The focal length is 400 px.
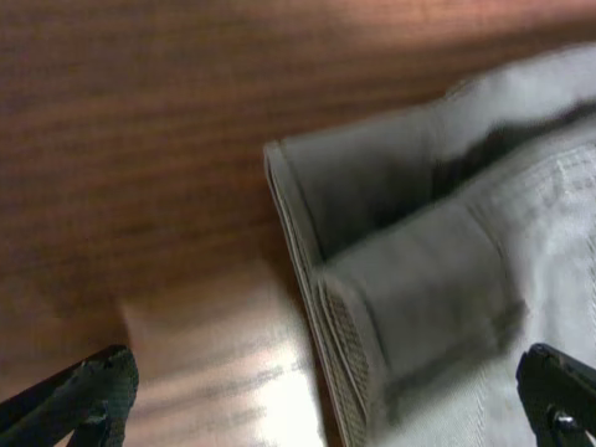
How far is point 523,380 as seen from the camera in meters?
0.09

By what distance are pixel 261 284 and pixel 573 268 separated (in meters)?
0.09

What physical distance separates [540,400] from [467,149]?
6.1 cm

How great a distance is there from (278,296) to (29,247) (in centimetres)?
6.1

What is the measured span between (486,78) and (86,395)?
116 millimetres

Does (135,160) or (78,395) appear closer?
(78,395)

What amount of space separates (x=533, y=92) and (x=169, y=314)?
113 mm

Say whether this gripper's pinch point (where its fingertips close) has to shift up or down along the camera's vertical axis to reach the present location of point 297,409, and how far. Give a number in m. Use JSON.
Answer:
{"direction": "down", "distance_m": 0.021}

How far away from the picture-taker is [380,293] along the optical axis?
80 mm

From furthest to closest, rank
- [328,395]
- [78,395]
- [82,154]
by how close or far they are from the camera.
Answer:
[328,395] > [82,154] > [78,395]

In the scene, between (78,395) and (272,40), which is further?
(272,40)

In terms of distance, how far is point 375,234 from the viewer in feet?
0.33

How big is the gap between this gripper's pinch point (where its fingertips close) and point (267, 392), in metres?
0.03

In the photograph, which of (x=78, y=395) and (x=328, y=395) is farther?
(x=328, y=395)

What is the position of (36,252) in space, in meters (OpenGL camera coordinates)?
(-0.061, -0.007, -0.100)

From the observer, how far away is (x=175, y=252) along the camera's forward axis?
0.11m

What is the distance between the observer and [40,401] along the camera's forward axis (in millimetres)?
69

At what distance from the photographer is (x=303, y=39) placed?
0.11 meters

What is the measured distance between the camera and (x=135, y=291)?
0.346 feet

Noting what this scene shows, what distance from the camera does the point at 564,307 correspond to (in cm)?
10.5

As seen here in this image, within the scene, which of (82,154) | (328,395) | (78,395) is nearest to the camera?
(78,395)

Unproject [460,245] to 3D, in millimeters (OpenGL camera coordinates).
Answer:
(36, -5, -87)

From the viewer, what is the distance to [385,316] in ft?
0.26

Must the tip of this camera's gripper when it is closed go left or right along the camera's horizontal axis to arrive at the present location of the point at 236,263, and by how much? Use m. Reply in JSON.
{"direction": "left", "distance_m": 0.023}

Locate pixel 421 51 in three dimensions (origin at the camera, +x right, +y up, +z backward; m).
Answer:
(0.036, 0.050, -0.114)

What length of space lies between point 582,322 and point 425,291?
6.1 centimetres

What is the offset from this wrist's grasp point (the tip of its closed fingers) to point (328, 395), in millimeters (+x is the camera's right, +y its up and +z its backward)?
(2, -18, -25)
